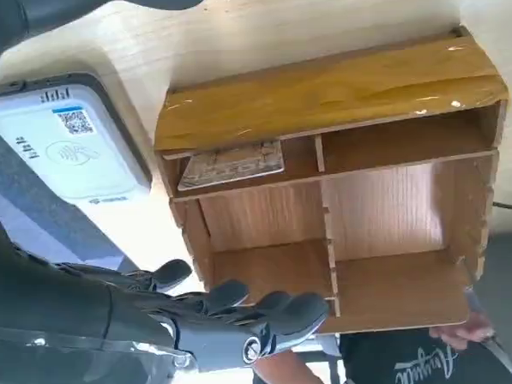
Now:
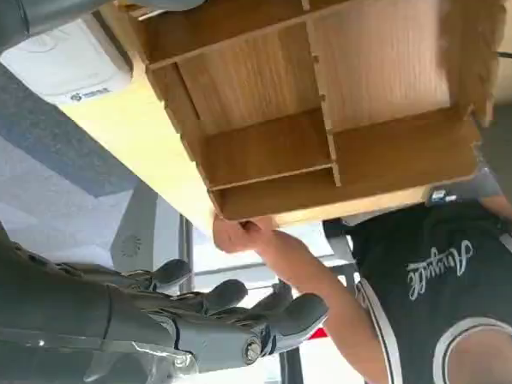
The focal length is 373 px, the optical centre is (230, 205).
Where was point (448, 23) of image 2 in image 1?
[443, 183]
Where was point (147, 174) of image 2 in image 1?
[146, 263]
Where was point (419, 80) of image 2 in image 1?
[416, 225]
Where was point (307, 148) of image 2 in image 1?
[310, 278]
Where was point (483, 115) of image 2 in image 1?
[474, 269]
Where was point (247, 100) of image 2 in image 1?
[257, 225]
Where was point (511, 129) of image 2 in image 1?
[497, 261]
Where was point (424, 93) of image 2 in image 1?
[420, 236]
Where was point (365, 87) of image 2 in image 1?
[367, 225]
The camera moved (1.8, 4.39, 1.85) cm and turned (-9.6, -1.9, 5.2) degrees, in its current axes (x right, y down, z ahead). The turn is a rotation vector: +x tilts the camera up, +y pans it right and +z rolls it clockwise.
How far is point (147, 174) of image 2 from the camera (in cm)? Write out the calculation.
In image 1: (146, 263)
Lens distortion: small
Corrected for the turn = (146, 263) rotated by (9.6, 1.9, -5.2) degrees = (163, 207)
Disparity in y = 207 - 174 = 33 px
Pixels from centre = 207 - 205 = 2 px
Depth = (focal length * move down - pixels from centre * move ahead) / disparity = (373 * 4.39 - 2 * 1.85) / 33 = (1637.47 - 3.7) / 33 = 1633.77 / 33 = 49.5 cm
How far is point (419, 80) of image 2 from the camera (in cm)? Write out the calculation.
In image 1: (416, 225)
Lens distortion: small
Corrected for the turn = (416, 225) rotated by (9.6, 1.9, -5.2) degrees = (432, 144)
Disparity in y = 144 - 80 = 64 px
Pixels from centre = 144 - 205 = -61 px
Depth = (focal length * move down - pixels from centre * move ahead) / disparity = (373 * 4.39 - (-61) * 1.85) / 64 = (1637.47 - (-112.85)) / 64 = 1750.32 / 64 = 27.3 cm
